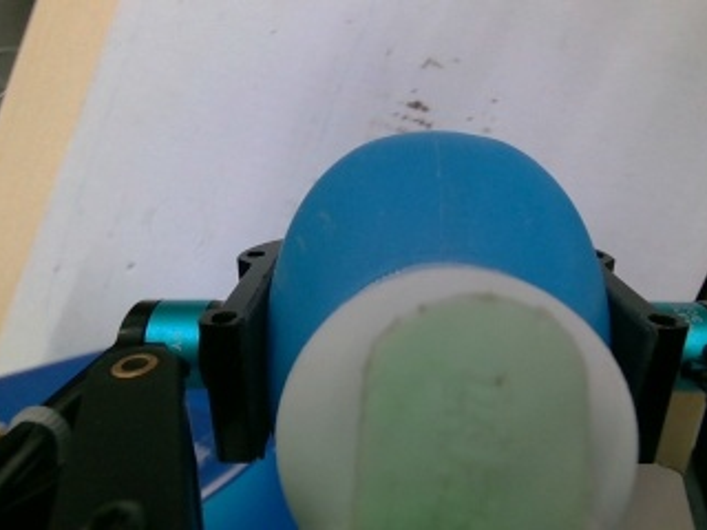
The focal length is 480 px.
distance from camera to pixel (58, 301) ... 16.6 in
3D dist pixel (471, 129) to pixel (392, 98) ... 2.5 in
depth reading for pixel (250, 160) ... 15.2 in
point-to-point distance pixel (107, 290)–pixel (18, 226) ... 4.2 in
